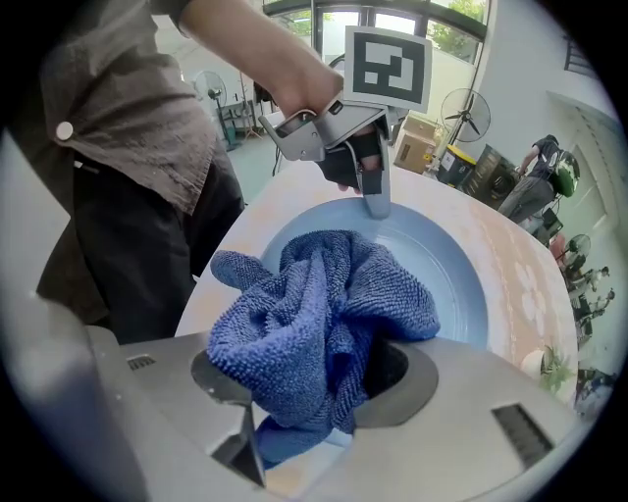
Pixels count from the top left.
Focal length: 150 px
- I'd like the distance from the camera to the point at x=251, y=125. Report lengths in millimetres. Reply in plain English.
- Its depth is about 2415 millimetres.
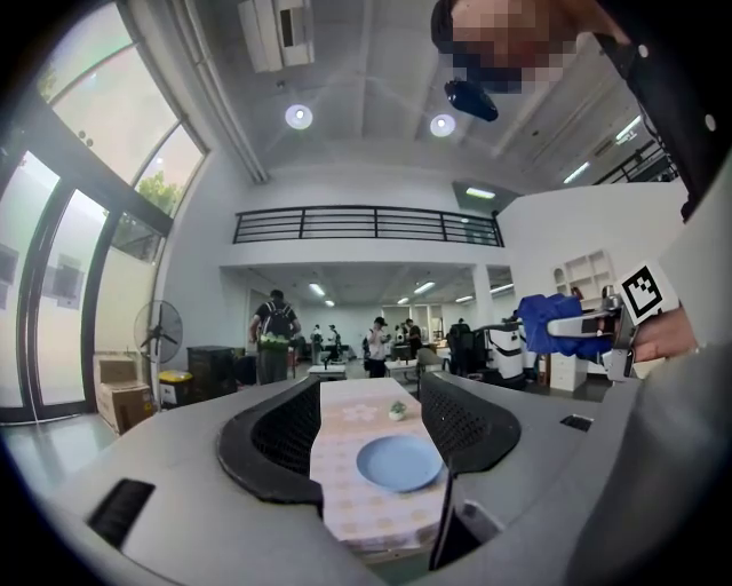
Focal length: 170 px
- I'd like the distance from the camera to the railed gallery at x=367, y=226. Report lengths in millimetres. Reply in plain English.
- Its depth is about 3428 millimetres.
